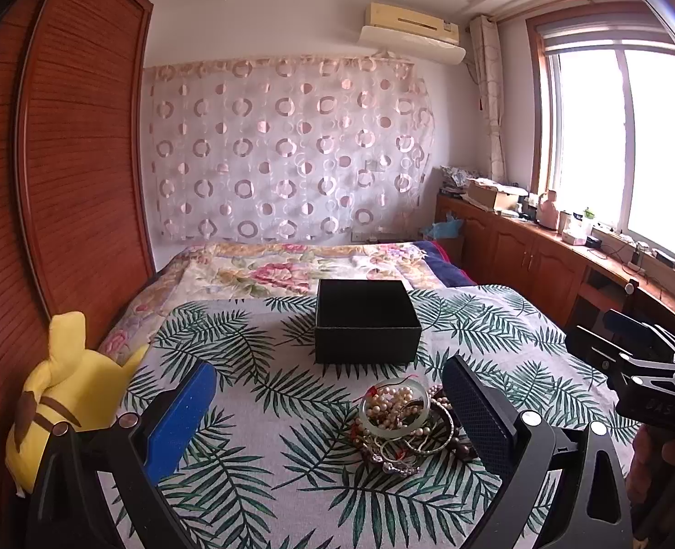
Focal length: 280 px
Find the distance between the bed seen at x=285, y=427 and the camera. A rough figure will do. 0.25 m
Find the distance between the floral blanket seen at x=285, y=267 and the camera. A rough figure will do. 1.32 m
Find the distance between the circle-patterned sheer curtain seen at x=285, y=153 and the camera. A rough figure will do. 1.95 m
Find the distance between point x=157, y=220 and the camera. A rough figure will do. 1.92 m
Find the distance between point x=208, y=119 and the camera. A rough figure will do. 1.72 m
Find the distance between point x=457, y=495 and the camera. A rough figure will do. 0.17 m
